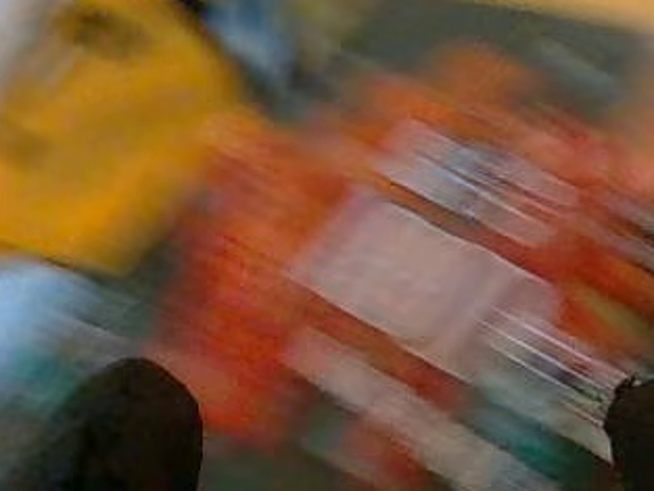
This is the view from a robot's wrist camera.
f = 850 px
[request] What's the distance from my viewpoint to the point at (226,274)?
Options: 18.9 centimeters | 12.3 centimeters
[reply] 18.9 centimeters
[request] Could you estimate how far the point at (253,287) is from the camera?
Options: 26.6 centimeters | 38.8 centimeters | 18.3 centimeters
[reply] 18.3 centimeters
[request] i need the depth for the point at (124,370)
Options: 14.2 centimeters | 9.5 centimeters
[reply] 9.5 centimeters
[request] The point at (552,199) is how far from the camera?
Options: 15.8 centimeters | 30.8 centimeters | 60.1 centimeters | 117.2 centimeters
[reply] 15.8 centimeters
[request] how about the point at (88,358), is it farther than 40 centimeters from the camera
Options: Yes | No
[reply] No
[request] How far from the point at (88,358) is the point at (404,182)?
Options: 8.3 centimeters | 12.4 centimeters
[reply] 8.3 centimeters
